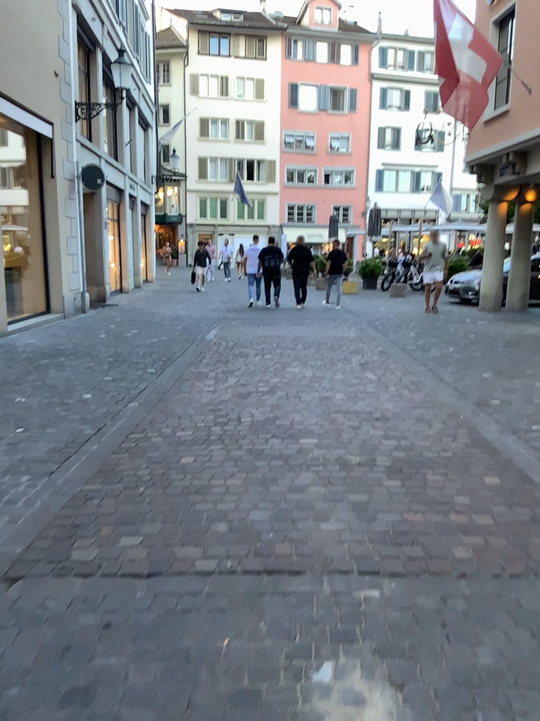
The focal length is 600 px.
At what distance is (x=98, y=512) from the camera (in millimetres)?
2982

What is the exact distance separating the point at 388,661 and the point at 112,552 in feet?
4.20

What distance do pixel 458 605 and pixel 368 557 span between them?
1.45 feet

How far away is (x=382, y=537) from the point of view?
268 cm

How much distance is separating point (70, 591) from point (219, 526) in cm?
75

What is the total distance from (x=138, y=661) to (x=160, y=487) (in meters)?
1.48

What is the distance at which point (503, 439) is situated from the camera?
4.20 m

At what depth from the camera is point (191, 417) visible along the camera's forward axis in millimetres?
4703

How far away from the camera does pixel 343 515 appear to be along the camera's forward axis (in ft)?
9.53

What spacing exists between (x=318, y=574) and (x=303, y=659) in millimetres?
529

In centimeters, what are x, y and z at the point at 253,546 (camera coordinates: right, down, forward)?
(-7, 84, 260)

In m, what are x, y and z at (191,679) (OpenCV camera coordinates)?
(-0.23, 0.97, 1.77)

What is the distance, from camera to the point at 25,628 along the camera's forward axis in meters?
2.04

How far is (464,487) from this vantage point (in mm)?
3285

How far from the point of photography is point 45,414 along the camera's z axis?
4.71 metres

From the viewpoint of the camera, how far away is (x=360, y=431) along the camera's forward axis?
4297 millimetres

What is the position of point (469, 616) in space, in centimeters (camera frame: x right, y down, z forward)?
(70, 92, 208)
